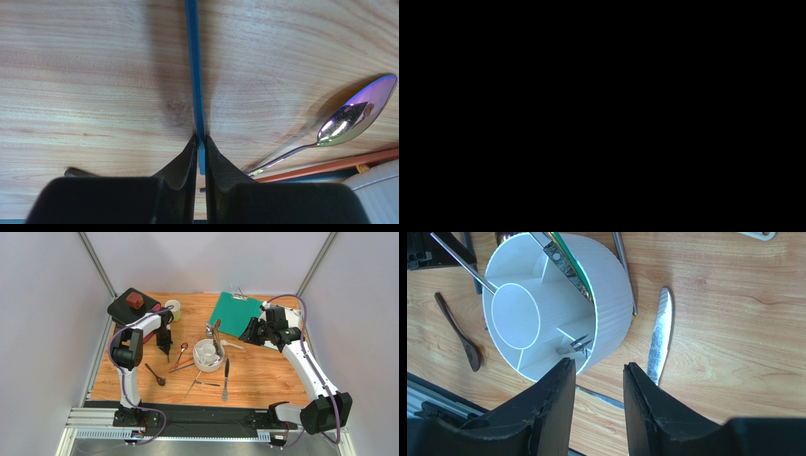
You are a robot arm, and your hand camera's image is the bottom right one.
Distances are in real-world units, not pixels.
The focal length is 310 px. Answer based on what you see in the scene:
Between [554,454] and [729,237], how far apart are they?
0.265 meters

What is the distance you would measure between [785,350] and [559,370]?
241 mm

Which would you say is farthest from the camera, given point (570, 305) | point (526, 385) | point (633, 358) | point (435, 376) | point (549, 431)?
point (435, 376)

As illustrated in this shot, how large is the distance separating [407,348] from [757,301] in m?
0.679

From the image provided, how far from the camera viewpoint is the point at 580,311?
31.3 cm

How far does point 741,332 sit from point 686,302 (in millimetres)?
60

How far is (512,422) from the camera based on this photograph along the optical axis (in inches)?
2.96

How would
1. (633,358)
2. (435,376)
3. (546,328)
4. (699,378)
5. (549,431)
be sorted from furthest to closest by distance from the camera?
(435,376) → (633,358) → (699,378) → (546,328) → (549,431)

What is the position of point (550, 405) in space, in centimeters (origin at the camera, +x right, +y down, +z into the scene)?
(-1.6, 1.7, 8.9)

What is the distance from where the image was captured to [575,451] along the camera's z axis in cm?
47.1

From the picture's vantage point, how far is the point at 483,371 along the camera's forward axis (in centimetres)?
53.4

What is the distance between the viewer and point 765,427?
3.4cm

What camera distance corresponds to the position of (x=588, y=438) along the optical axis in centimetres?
44.4

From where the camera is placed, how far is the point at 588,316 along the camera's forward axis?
1.050 ft

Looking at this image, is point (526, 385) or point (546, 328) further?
point (526, 385)

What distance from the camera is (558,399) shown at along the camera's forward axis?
0.312 feet

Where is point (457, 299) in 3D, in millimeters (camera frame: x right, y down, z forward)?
(-252, -75, 519)

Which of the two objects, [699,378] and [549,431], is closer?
[549,431]

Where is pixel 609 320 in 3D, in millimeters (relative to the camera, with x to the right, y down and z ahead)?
(2, -22, 284)

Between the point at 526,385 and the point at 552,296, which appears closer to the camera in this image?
the point at 552,296

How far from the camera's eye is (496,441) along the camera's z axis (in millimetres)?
46

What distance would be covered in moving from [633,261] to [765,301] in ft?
0.448

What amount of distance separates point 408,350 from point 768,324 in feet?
2.229
